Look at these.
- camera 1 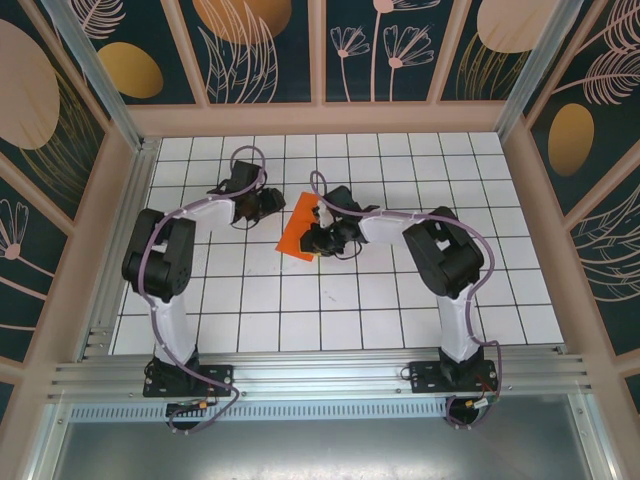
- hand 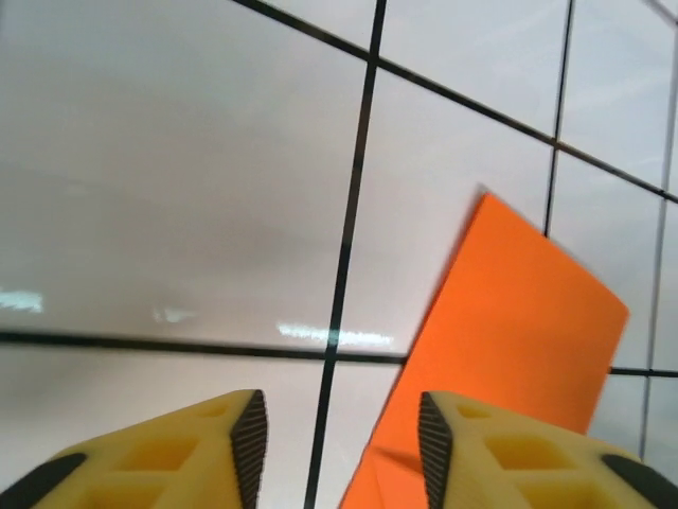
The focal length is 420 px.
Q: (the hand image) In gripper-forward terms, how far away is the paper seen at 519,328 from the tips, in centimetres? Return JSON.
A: {"estimate_cm": 7.6}
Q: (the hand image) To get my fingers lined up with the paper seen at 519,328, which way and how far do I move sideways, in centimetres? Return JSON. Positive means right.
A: {"right_cm": 7.5}
